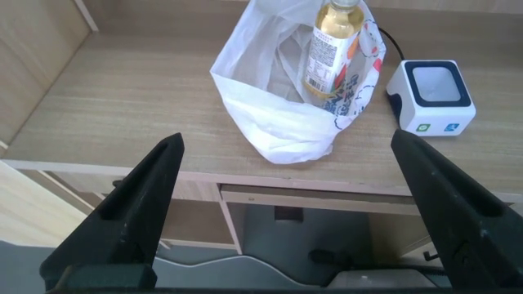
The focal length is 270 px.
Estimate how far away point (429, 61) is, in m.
0.436
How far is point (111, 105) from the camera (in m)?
0.462
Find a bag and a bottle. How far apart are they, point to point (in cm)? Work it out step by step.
Bag: at (291, 122), depth ~ 36.3 cm
Bottle: at (340, 20), depth ~ 36.5 cm
Offset across the image ~ 15.7 cm
Depth offset = 36.5 - 36.3 = 0.2 cm
Total distance = sqrt(offset across the image**2 + depth offset**2) = sqrt(15.7**2 + 0.2**2) = 15.7 cm
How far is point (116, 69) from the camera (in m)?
0.513
